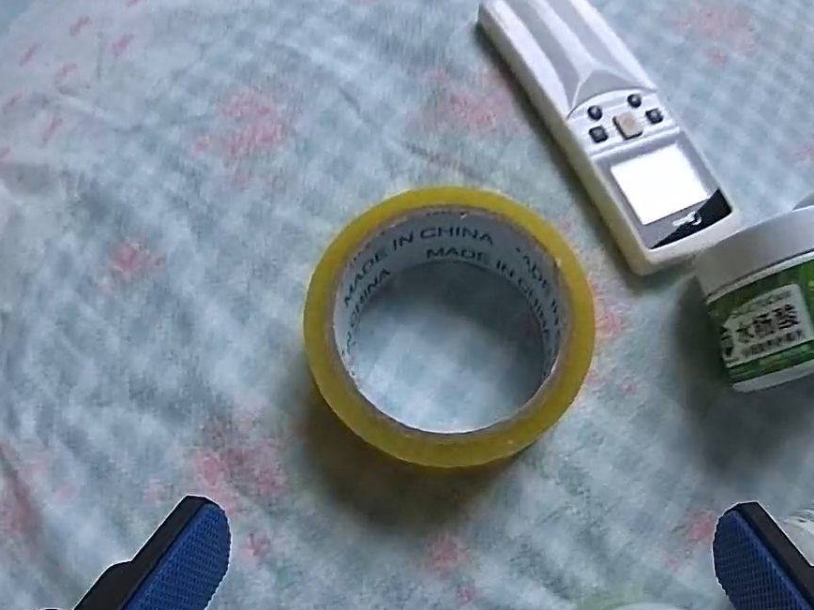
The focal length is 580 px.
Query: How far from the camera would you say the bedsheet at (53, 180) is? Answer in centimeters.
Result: 22.0
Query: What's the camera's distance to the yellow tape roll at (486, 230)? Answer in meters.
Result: 0.203
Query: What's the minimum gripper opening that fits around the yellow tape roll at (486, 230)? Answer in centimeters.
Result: 9.4
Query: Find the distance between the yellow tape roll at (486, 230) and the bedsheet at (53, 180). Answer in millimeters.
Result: 215
